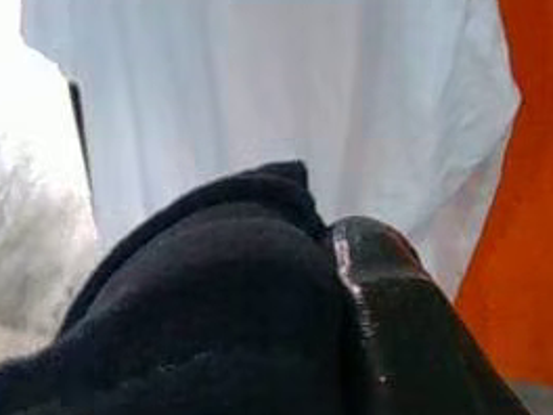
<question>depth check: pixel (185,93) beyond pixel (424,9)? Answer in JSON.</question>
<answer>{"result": true}</answer>
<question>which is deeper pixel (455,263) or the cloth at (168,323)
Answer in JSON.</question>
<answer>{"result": "pixel (455,263)"}</answer>
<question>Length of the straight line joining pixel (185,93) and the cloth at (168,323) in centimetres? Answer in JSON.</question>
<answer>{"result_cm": 70.4}</answer>
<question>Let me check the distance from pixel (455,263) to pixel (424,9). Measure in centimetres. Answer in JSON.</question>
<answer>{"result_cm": 24.1}</answer>
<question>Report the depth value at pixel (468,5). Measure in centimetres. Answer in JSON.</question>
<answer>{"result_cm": 55.9}</answer>
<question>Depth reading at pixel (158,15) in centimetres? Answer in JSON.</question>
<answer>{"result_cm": 73.0}</answer>
